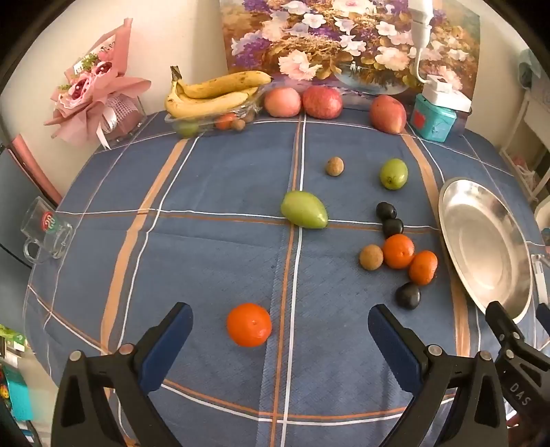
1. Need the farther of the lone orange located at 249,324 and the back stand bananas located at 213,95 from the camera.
back stand bananas
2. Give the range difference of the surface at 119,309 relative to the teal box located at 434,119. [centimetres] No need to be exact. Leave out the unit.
-7
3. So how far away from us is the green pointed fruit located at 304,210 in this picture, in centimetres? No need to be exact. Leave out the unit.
21
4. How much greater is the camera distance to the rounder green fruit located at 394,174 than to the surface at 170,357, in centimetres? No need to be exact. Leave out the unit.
16
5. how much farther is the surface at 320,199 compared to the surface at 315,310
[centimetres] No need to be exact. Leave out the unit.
6
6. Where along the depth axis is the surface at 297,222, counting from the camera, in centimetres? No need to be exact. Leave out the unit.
22
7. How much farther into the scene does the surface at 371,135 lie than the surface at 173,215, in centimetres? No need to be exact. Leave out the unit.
5
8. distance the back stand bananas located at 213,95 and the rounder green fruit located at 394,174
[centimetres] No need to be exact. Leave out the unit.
34
